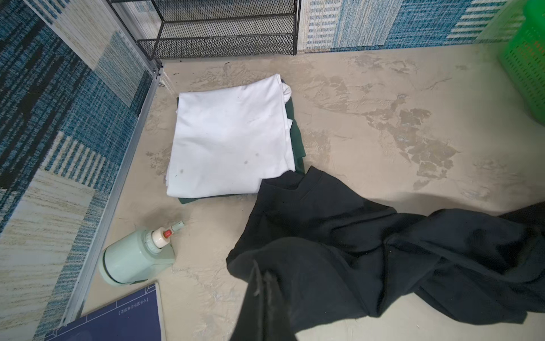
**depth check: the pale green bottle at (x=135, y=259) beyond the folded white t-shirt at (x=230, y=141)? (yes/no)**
No.

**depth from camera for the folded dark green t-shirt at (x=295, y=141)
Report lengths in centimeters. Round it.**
Depth: 38 cm.

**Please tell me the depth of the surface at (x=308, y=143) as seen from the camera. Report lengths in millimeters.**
About 396 mm.

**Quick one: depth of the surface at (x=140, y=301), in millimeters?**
Depth: 308 mm.

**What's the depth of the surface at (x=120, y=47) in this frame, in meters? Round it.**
0.48 m from the camera.

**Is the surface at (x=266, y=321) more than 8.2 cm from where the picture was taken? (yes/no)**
No.

